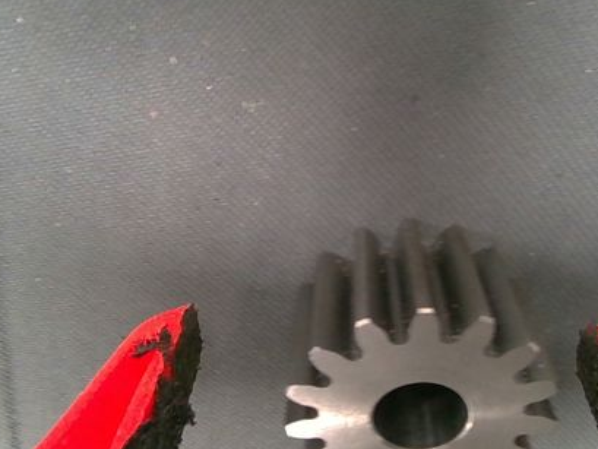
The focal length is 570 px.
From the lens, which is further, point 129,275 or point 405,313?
point 129,275

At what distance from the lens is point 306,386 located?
86mm

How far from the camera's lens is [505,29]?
0.083 metres

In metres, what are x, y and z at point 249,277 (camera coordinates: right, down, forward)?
(-0.009, 0.010, 0.110)

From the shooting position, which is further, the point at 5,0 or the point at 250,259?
the point at 250,259

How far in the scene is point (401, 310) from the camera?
87mm

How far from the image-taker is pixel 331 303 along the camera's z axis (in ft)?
0.313

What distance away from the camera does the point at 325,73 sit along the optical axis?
0.292 feet

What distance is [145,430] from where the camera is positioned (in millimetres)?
75

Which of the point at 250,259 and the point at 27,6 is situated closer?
the point at 27,6

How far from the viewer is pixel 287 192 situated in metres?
0.100

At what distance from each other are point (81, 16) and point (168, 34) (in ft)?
0.044

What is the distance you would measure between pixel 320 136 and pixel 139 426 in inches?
1.99

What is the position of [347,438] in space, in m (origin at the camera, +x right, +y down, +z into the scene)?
(0.008, 0.034, 0.091)

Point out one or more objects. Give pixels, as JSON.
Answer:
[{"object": "gear", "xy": [423, 392]}]

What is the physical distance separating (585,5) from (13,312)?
118 millimetres

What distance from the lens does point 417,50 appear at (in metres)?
0.086
